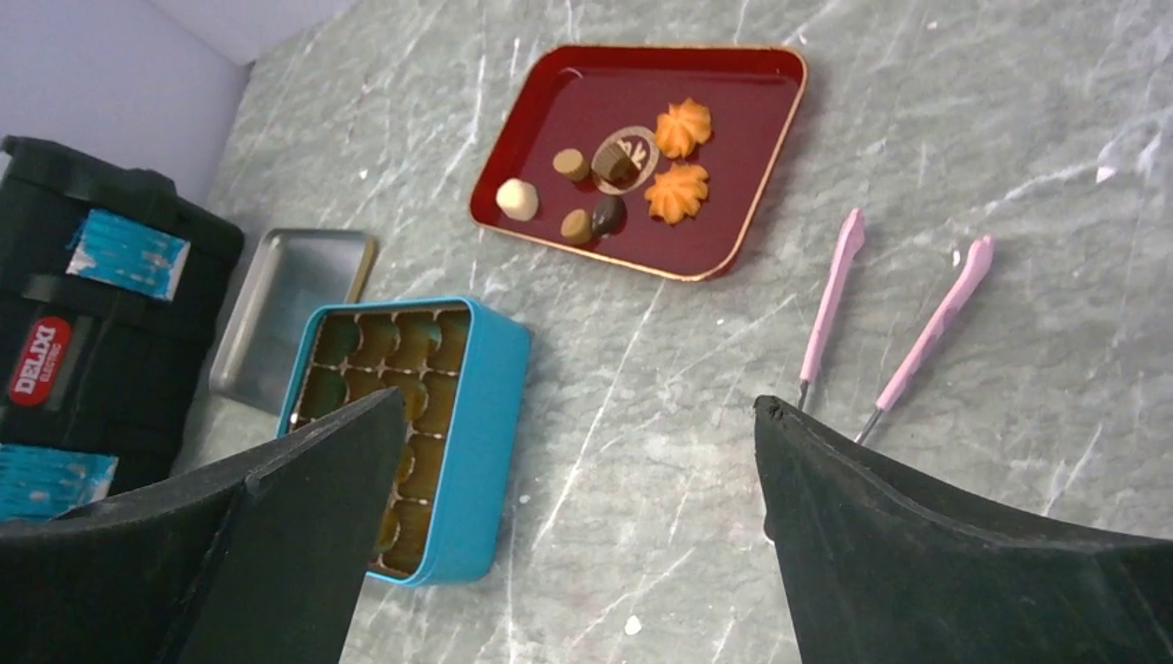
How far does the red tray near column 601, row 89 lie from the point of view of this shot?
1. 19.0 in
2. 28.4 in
1
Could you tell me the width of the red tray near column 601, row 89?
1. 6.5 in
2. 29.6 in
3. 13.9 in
1
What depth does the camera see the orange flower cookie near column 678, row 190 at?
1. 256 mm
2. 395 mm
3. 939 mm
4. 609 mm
2
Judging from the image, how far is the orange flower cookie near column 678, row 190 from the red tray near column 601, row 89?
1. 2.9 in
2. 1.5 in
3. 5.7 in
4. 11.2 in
3
